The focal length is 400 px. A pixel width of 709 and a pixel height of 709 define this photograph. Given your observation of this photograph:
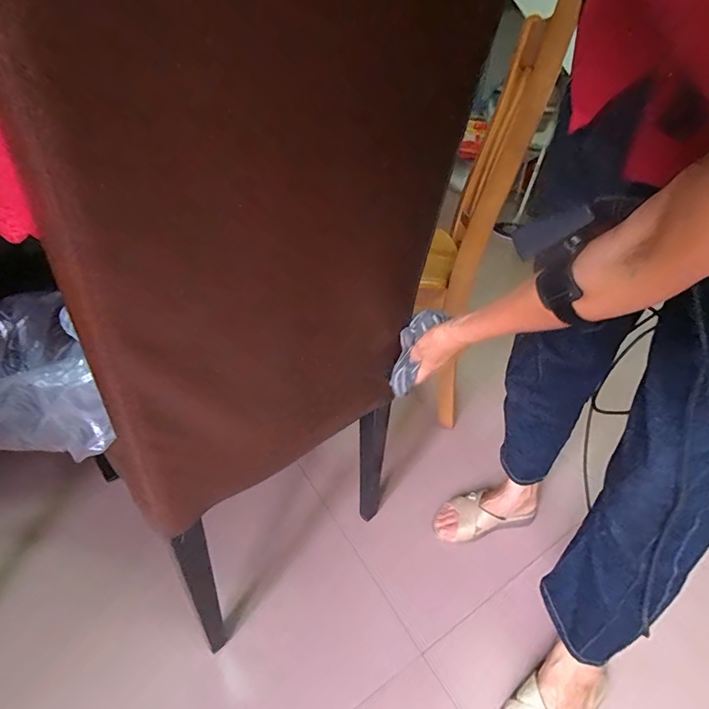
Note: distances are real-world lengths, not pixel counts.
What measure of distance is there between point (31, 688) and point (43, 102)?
2.831 feet

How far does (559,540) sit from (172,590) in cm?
77.1

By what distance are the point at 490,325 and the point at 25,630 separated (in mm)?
882

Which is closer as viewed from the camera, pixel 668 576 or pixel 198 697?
pixel 668 576

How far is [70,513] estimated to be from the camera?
77.9 centimetres

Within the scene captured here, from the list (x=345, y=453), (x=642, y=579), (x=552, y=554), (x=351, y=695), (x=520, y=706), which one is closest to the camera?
(x=642, y=579)

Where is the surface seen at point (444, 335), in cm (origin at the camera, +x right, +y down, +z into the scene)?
(11.0, -2.3, 49.5)

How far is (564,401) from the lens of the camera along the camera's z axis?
2.062ft

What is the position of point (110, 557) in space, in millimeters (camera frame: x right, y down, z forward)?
(-477, 396, 791)

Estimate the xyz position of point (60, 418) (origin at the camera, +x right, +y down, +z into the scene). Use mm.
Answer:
(-334, 73, 461)

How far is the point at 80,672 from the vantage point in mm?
683

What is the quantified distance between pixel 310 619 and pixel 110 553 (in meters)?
0.411

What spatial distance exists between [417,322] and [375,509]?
45.4cm

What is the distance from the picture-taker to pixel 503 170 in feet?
2.295

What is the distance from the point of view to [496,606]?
71.5cm

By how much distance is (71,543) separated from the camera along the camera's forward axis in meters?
0.762

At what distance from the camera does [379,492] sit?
2.779 feet

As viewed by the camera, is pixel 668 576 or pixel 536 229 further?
pixel 668 576

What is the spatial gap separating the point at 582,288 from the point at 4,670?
38.14 inches

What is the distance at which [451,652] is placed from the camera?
2.167ft

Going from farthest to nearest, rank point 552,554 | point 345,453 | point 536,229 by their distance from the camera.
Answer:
point 345,453 → point 552,554 → point 536,229

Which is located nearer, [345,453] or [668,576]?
[668,576]

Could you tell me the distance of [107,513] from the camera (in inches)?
32.03
